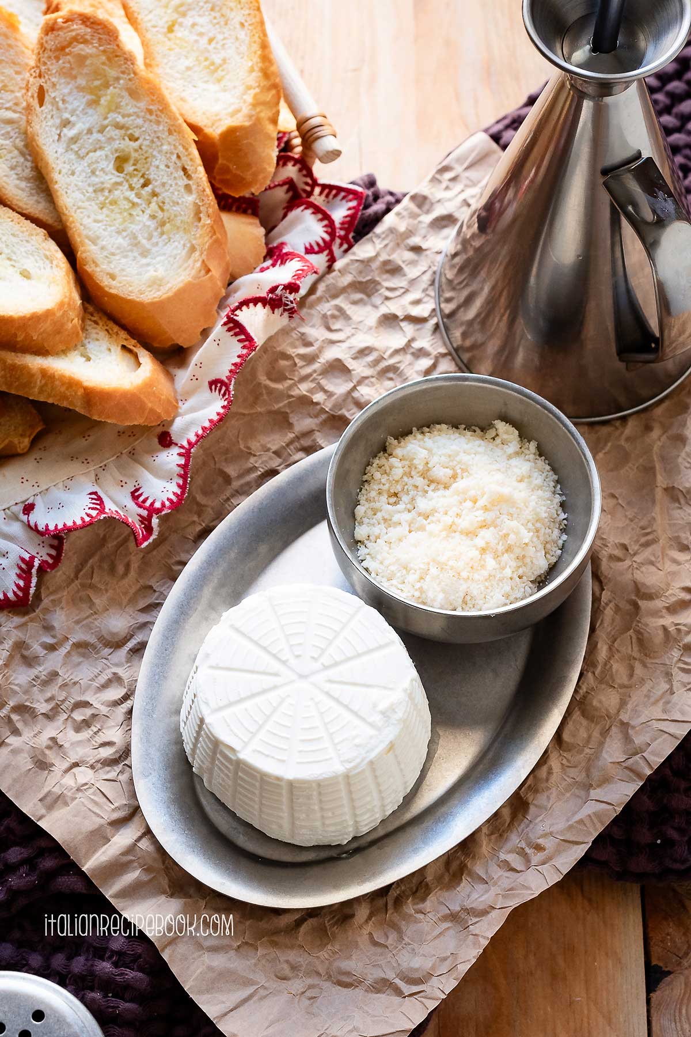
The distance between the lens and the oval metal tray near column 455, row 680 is 598 millimeters.
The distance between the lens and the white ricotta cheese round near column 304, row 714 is 549 millimeters.
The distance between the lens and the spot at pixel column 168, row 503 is 612 millimeters.
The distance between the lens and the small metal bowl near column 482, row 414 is 612 millimeters.
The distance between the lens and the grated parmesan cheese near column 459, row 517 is 582 millimeters.
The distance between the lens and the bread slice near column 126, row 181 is 636 millimeters.
